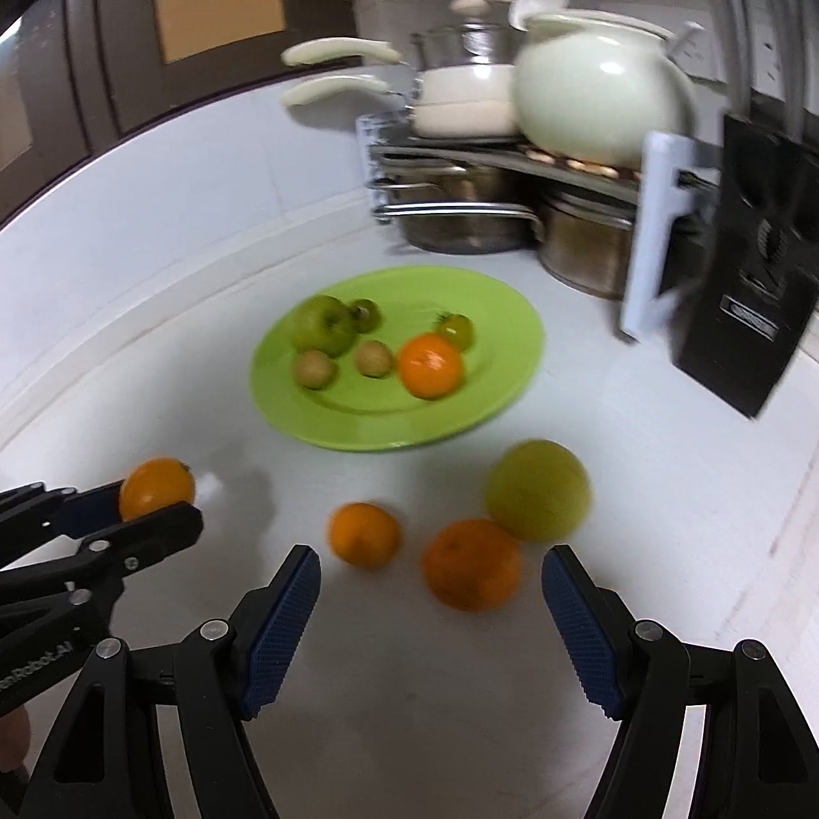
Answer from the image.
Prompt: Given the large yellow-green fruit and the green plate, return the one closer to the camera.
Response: The large yellow-green fruit

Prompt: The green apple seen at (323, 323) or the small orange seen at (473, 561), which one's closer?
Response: The small orange

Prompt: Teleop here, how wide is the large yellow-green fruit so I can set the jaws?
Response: Around 4.6 cm

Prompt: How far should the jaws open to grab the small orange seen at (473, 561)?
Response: Around 4.2 cm

